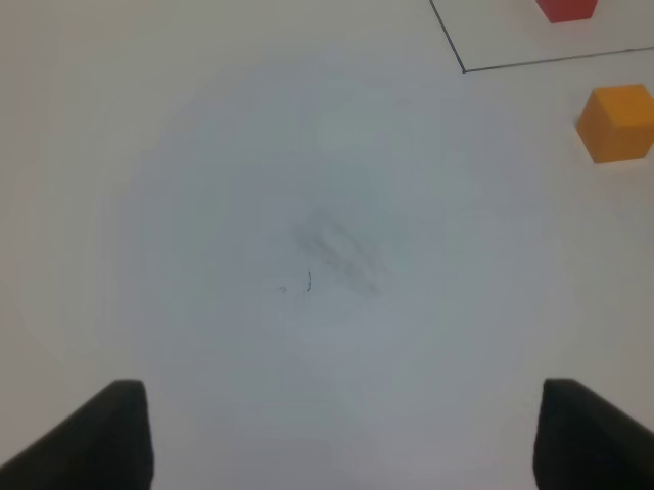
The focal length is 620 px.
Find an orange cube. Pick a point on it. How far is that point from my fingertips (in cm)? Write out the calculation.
Where the fingertips would meet: pixel (349, 399), depth: about 12.4 cm
Orange cube: pixel (616, 123), depth: about 44.2 cm
Forward = object depth - fingertip depth = 44.2 - 12.4 = 31.8 cm
Right of the fingertips: about 19.7 cm
Down from the fingertips: about -11.9 cm
Straight-line distance = sqrt(forward^2 + right^2 + down^2) = sqrt(31.8^2 + 19.7^2 + (-11.9)^2) = 39.3 cm
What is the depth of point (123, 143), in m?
0.47
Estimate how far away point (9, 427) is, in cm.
35.2
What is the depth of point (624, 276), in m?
0.41
